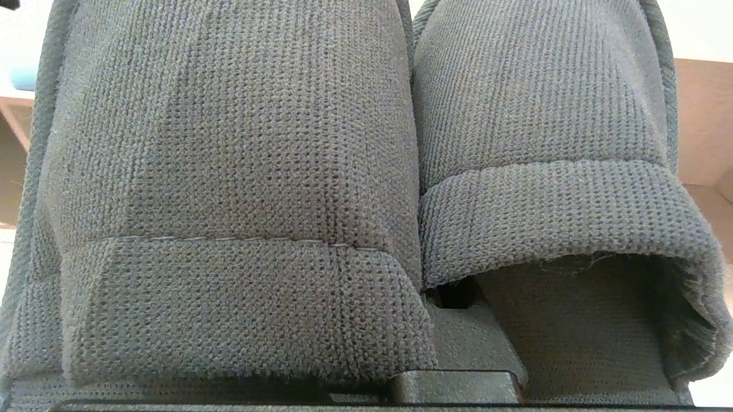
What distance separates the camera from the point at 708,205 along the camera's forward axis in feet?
4.12
